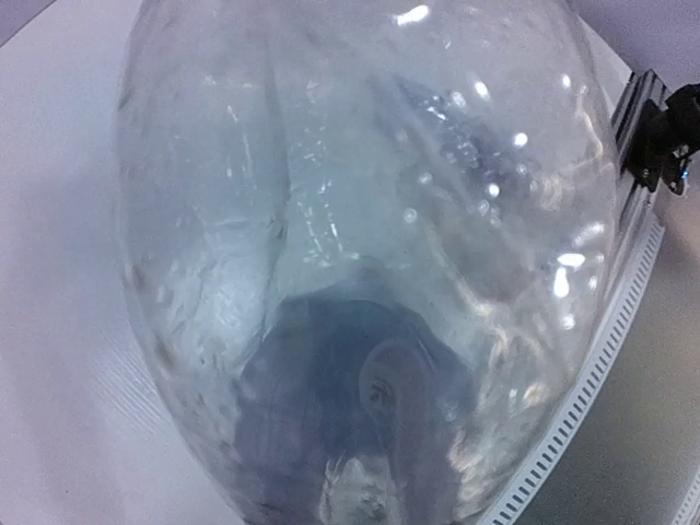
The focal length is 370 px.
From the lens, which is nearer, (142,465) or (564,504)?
(142,465)

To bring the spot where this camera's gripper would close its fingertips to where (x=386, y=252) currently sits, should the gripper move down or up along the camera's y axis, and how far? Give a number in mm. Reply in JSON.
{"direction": "up", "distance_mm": 57}

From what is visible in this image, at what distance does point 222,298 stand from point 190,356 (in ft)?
0.188

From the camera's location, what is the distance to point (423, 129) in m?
0.354

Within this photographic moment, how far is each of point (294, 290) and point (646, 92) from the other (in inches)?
24.64

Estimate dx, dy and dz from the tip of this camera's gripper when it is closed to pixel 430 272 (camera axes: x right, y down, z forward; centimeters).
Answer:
(7.1, -3.9, 24.2)

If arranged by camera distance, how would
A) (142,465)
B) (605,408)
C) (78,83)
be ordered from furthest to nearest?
1. (605,408)
2. (78,83)
3. (142,465)

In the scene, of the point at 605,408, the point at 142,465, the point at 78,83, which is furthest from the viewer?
the point at 605,408

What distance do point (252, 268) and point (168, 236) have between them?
82 mm

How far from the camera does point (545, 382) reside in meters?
0.347

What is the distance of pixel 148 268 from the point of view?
309 mm

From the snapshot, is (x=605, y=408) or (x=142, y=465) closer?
(x=142, y=465)

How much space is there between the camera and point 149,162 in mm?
322

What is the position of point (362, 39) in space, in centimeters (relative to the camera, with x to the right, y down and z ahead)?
(1.4, -23.0, 36.1)

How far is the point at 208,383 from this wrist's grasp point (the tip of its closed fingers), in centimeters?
23.9

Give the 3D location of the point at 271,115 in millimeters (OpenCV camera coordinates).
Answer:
(-72, -133, 337)

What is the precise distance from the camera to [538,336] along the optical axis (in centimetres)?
35.2

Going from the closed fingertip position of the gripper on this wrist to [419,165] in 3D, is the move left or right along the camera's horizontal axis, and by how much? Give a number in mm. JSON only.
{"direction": "right", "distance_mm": 65}

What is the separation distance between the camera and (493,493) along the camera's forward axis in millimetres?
315

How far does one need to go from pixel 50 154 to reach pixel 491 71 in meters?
0.480

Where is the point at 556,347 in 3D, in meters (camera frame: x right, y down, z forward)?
(0.216, 0.092, 0.356)

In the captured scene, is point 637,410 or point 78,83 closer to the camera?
point 78,83

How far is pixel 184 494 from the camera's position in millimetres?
276

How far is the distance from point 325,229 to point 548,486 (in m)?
0.363

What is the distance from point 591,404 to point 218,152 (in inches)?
18.64

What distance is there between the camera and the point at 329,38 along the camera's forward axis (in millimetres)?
357

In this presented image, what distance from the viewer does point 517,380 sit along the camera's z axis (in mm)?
338
